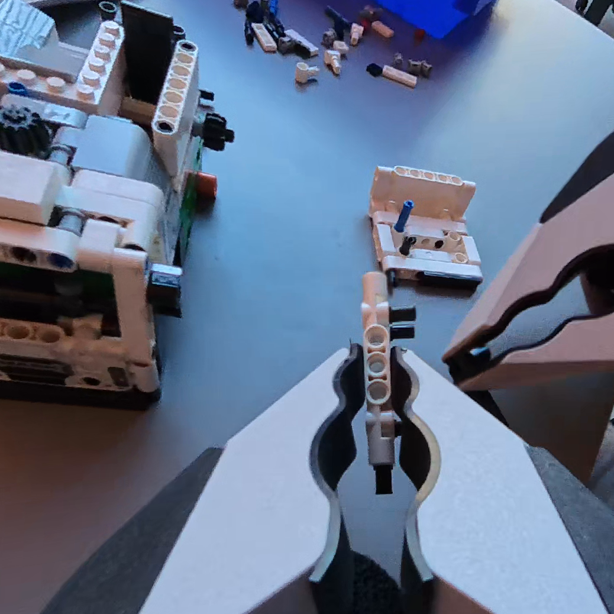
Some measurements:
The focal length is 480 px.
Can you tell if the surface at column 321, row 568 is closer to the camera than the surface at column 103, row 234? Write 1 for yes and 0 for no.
1
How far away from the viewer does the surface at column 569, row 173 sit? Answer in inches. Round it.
roughly 14 in
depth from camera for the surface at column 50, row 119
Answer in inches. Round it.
roughly 7 in
